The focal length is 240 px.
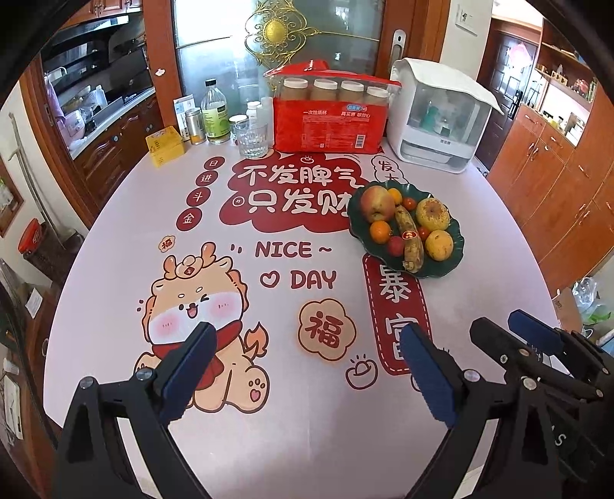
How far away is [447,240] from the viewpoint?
0.348 meters

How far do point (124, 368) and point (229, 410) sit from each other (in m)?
0.182

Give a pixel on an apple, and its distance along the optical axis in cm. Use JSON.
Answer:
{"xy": [377, 204], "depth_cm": 37.8}

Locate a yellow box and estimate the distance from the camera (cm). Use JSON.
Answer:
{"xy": [165, 148], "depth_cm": 52.1}

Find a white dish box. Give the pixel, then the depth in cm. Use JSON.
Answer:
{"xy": [438, 123], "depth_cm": 46.9}

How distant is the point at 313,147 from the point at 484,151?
9.974 ft

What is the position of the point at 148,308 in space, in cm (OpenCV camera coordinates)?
(-25.2, 7.7, 31.4)

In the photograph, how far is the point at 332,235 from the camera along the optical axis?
1.350 feet

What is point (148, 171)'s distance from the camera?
529 mm

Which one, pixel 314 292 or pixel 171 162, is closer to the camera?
pixel 314 292

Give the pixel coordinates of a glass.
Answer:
[251,140]

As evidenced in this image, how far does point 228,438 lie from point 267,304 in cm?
19.8

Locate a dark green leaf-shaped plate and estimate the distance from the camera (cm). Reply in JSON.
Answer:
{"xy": [457, 234], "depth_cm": 39.9}

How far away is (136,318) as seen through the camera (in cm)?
30.2

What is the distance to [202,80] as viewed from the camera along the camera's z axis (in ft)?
1.704

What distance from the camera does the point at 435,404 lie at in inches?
2.65

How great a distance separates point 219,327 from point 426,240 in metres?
0.363

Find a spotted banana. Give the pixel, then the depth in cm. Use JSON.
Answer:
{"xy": [410, 242], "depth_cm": 36.1}

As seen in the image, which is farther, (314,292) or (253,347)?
(314,292)

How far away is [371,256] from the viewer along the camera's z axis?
0.389 meters

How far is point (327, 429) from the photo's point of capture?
0.237 metres

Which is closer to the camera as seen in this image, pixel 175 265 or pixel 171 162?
pixel 175 265

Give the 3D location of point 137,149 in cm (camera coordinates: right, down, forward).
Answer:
(-126.2, -83.6, 129.8)
